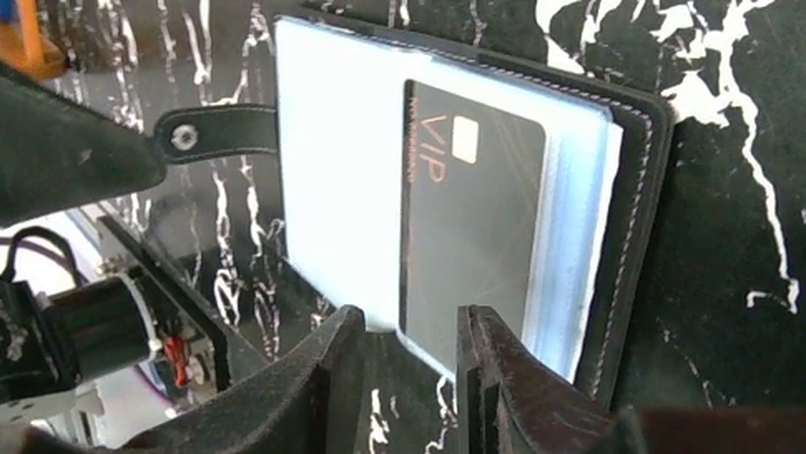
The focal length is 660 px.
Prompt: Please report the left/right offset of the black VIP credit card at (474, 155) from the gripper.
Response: Right: 1.6 centimeters.

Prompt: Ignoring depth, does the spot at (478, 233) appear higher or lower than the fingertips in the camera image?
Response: Higher.

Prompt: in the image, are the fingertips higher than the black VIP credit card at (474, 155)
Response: No.

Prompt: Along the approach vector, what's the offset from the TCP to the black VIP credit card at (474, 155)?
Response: 4.2 centimeters.

